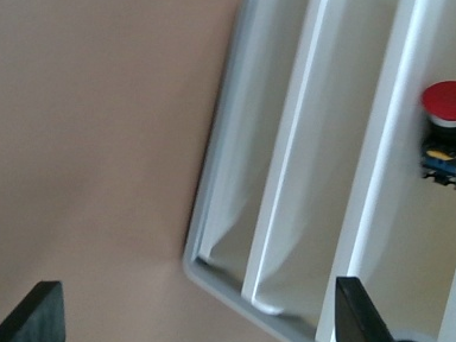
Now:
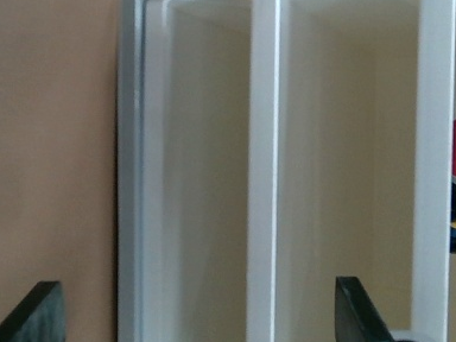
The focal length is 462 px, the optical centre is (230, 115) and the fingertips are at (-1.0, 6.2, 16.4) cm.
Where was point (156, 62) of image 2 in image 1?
[261, 11]
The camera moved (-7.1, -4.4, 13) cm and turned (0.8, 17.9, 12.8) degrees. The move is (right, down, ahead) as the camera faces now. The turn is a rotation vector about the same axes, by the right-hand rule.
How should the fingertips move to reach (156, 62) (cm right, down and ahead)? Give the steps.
Match in image 1: (261, 11)
Lens distortion: small
With the camera's turn undone = (261, 11) rotated by (-0.8, -17.9, -12.8) degrees = (91, 26)
Shift in x = 91 - 156 = -65 px
Pixels from centre = 91 - 230 = -139 px
Depth = (focal length * move right - pixels from centre * move ahead) / shift = (462 * (-7.1) - (-139) * 13) / (-65) = (-3280.2 - (-1807)) / (-65) = -1473.2 / (-65) = 22.7 cm
Right of the camera = (x - centre x) * depth / focal length = (156 - 230) * 22.7 / 462 = -3.6 cm
Down from the camera = (y - centre y) * depth / focal length = (62 - 115) * 22.7 / 462 = -2.6 cm
Offset = (right, down, depth) - fingertips = (-3.6, -2.6, 22.7) - (-1.0, 6.2, 16.4) = (-2.6, -8.8, 6.3) cm
Would closing now pinch that exact spot? no
